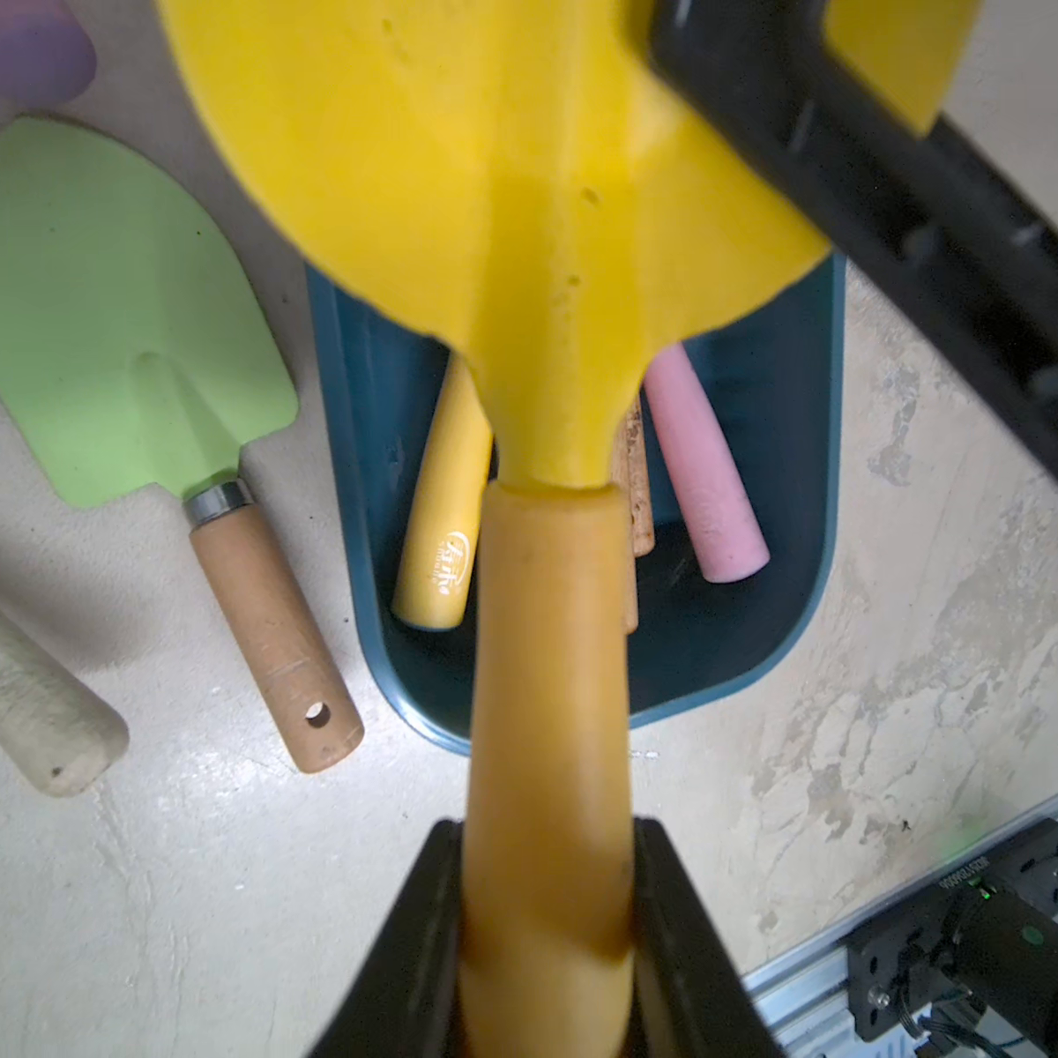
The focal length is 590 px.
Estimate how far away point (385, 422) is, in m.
0.205
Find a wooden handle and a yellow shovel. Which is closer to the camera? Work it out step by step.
Wooden handle: pixel (239, 553), depth ~ 17.7 cm
Yellow shovel: pixel (468, 152), depth ~ 5.7 cm
Depths: 5.7 < 17.7
Closer: yellow shovel
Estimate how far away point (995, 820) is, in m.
0.397
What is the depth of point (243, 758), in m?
0.208
